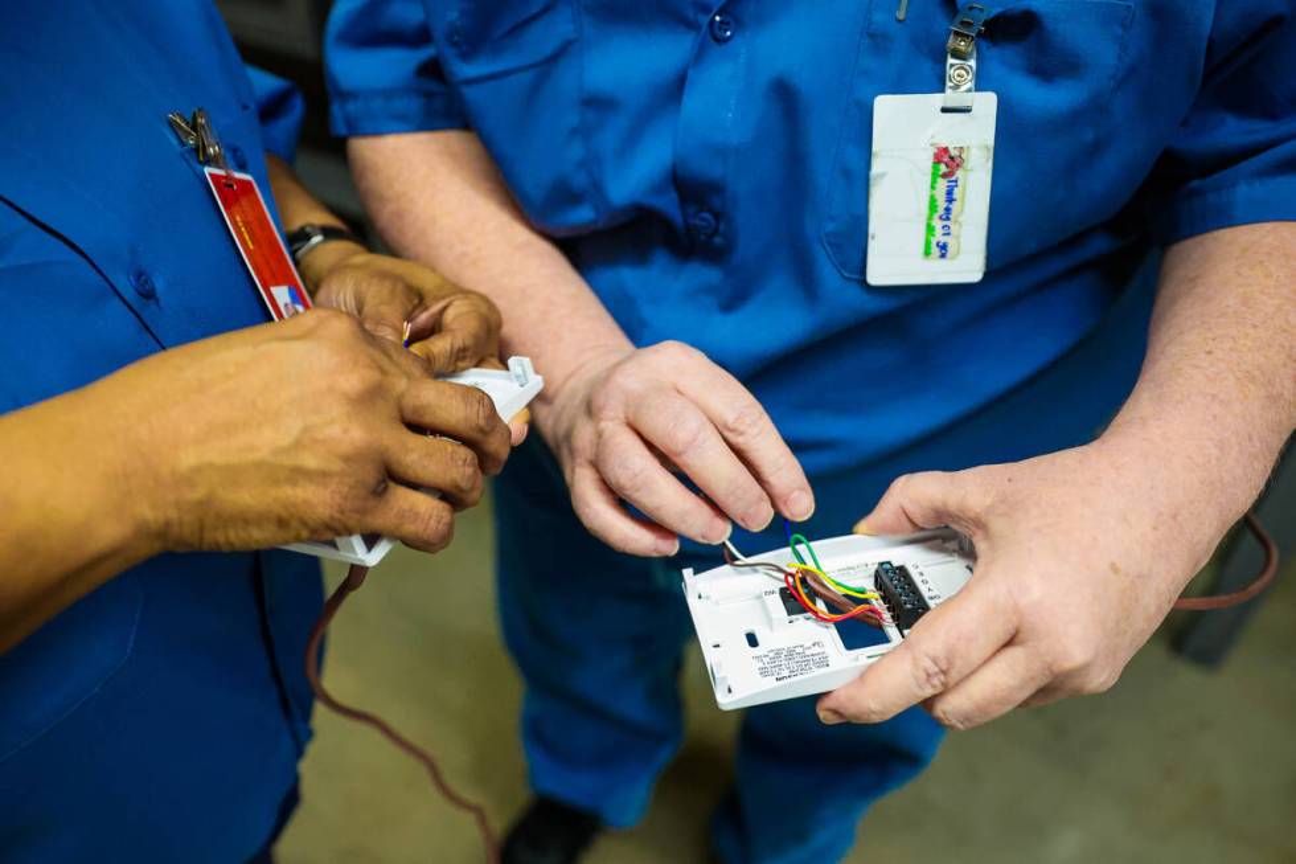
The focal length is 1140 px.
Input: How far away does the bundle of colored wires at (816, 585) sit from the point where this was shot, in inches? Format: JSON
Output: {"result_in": 20.2}
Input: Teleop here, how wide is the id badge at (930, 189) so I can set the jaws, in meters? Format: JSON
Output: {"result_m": 0.054}
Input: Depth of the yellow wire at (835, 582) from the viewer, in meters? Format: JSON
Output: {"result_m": 0.512}
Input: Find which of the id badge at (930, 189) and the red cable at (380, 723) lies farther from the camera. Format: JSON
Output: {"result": "red cable"}
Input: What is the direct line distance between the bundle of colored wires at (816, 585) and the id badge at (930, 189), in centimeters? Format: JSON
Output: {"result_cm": 18.5}
